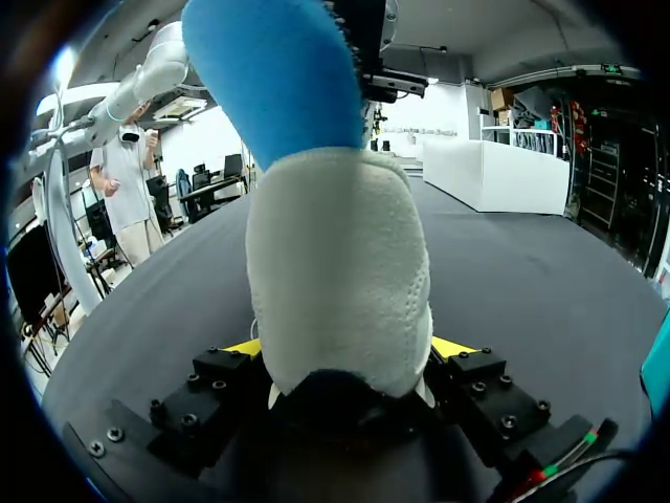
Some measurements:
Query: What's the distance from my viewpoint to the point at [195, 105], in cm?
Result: I'd estimate 292.4 cm.
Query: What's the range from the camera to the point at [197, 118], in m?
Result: About 3.640 m from the camera.
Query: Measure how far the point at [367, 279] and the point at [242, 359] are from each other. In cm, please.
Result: Around 6.1 cm.
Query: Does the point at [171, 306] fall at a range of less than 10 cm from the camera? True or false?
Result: False.
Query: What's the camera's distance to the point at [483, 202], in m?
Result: Looks like 0.360 m.
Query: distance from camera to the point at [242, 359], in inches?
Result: Approximately 2.9 in.
